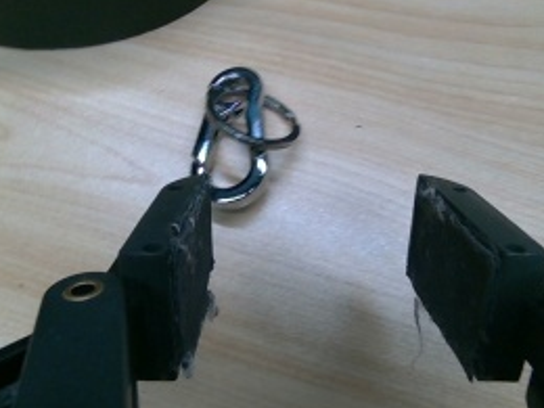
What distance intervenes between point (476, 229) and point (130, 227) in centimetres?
9.3

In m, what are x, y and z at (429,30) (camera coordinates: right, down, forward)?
(0.059, -0.065, 0.168)

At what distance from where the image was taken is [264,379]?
0.376 ft

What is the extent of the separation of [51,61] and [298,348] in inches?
4.97

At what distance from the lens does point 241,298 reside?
0.405 ft

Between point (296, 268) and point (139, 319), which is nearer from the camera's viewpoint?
point (139, 319)

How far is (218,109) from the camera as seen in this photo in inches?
5.56

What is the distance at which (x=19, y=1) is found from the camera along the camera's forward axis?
0.139m

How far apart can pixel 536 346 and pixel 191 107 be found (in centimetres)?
11.8

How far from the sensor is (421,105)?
153 mm

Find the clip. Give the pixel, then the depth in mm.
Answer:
(237, 137), 136 mm

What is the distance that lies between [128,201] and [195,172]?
0.071ft

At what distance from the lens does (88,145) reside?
0.143 m

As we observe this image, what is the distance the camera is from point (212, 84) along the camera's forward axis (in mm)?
145

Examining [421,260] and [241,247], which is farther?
[241,247]

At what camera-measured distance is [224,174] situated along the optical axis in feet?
0.459

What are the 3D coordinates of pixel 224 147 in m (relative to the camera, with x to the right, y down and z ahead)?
(-0.015, -0.018, 0.144)

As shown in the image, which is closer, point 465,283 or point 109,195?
point 465,283
